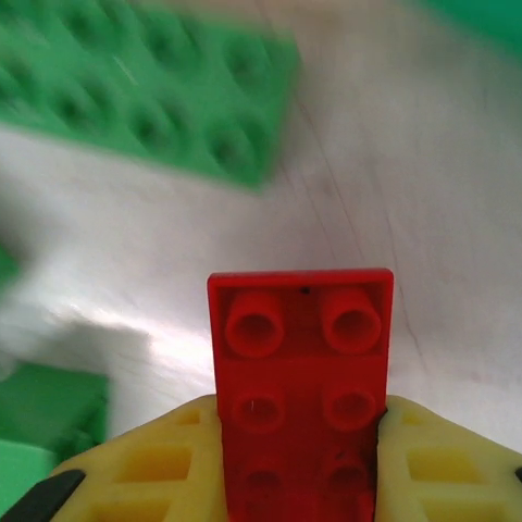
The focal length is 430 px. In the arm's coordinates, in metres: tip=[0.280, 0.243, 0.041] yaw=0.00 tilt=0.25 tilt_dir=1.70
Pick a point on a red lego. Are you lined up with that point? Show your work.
Red lego: pixel (300, 370)
Where the gripper would land: (298, 423)
Offset right in the picture: about 0.001 m
Offset up in the picture: about 0.018 m
Picture right, in the arm's axes = (cos(yaw), sin(yaw)) = (cos(0.00), sin(0.00)) = (1.000, 0.000)
Picture up, in the arm's axes = (-sin(yaw), cos(yaw)) = (0.000, 1.000)
Move = offset right * picture right + offset up * picture up = 0.001 * (1.000, 0.000) + 0.018 * (0.000, 1.000) = (0.001, 0.018) m
Goal = tip + move = (0.280, 0.243) + (0.001, 0.018) = (0.281, 0.261) m
Distance to move = sqrt(0.001^2 + 0.018^2) = 0.018 m
Lined up (within 0.02 m)? 0.018 < 0.02, so yes
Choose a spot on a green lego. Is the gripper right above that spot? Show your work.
Green lego: pixel (145, 92)
Where the gripper would land: (298, 423)
Offset right in the picture: about -0.030 m
Offset up in the picture: about 0.070 m
Picture right, in the arm's axes = (cos(yaw), sin(yaw)) = (cos(0.00), sin(0.00)) = (1.000, 0.000)
Picture up, in the arm's axes = (-sin(yaw), cos(yaw)) = (0.000, 1.000)
Move = offset right * picture right + offset up * picture up = -0.030 * (1.000, 0.000) + 0.070 * (0.000, 1.000) = (-0.030, 0.070) m
Goal = tip + move = (0.280, 0.243) + (-0.030, 0.070) = (0.250, 0.313) m
Distance to move = sqrt((-0.030)^2 + 0.070^2) = 0.076 m
Lined up (within 0.02 m)? 0.076 >= 0.02, so no
